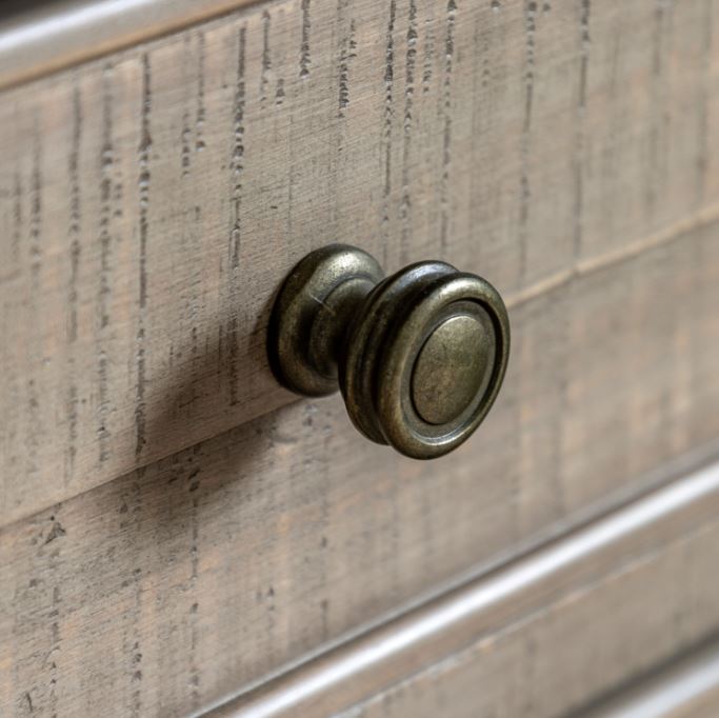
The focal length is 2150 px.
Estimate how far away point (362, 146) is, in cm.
33.1
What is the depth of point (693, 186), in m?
0.400
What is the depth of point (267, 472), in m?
0.348
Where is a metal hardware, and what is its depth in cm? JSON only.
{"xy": [392, 345], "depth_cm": 31.6}
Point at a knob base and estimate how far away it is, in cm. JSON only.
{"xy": [318, 316], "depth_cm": 33.3}
